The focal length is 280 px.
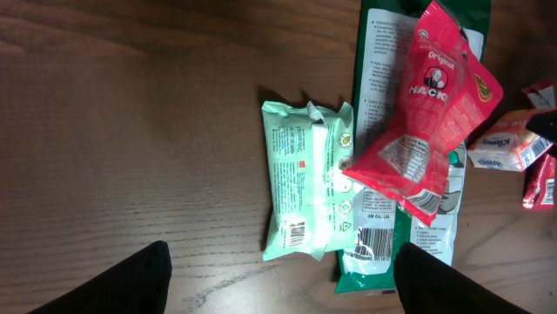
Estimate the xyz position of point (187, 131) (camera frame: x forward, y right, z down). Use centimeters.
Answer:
(22.1, -7.3, -2.0)

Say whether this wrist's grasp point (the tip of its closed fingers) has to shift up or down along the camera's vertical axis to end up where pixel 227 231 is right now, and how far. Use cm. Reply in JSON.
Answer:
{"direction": "down", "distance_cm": 2.9}

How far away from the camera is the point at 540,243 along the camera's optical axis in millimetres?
359

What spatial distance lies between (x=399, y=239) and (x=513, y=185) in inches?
7.11

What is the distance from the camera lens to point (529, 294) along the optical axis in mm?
363

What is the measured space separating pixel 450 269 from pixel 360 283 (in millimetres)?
220

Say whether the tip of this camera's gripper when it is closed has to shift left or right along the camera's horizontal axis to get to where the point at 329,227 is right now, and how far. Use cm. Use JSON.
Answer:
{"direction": "right", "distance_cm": 4.2}

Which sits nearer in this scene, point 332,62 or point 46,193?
point 46,193

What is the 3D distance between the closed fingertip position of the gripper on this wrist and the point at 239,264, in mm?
165

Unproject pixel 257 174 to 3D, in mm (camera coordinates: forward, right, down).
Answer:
(241, -20, 14)

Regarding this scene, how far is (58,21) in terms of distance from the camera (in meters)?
0.189

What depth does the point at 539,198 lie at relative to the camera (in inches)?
13.02

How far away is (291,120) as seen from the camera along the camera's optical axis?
0.221 metres

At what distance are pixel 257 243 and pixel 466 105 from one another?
209mm

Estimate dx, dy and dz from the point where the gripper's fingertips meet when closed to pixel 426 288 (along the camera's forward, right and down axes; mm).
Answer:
(-20, 40, 2)

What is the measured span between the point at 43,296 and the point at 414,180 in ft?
0.944

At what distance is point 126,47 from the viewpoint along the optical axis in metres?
0.203

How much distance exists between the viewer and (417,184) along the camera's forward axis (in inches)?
8.50

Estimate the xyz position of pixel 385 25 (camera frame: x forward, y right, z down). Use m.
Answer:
(0.250, 0.093, -0.117)

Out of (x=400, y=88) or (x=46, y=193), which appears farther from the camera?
(x=400, y=88)

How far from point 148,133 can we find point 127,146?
0.018 metres

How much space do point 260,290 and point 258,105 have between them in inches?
6.39

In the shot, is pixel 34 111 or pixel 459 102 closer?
pixel 34 111

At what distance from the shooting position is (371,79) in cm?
24.9

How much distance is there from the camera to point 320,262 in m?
0.267
